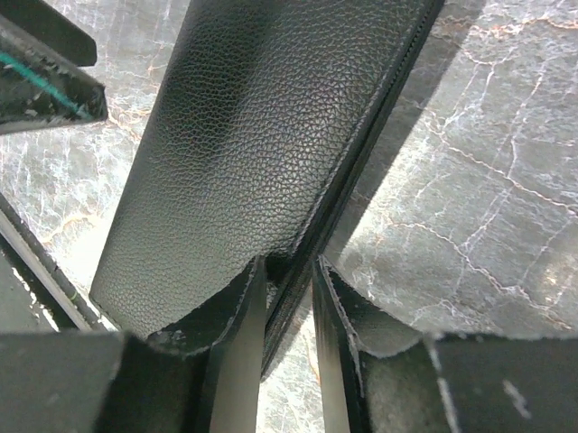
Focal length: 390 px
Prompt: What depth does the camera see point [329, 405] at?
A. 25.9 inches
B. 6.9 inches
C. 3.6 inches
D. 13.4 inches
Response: C

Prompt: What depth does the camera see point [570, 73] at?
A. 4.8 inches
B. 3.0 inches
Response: A

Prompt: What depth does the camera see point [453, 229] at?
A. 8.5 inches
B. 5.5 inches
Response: B

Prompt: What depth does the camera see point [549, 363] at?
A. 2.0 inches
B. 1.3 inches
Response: B

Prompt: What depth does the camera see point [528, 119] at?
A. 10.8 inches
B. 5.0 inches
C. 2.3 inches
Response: B

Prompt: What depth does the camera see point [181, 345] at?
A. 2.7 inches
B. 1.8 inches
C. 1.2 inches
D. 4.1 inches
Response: A

